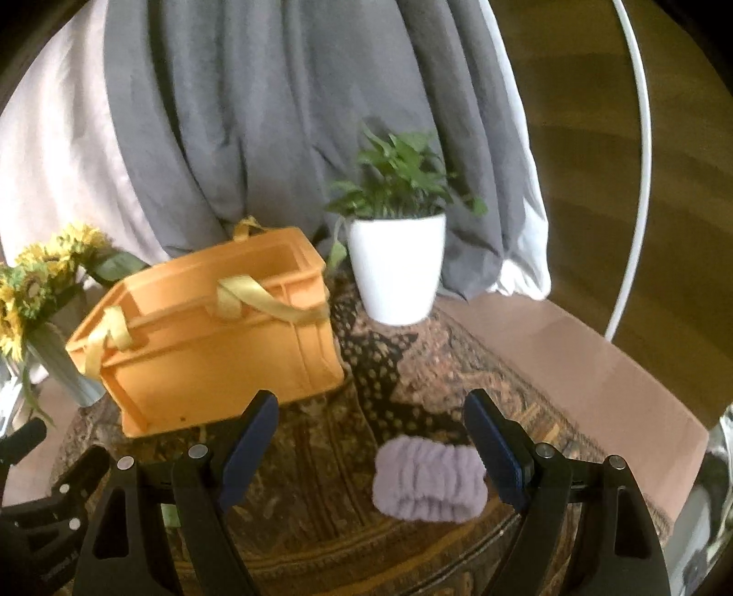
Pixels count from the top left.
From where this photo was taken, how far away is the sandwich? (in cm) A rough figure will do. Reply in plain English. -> I can't tell, because I don't see any sandwich.
Give the pixel coordinates of the white pot. -> x=396, y=271
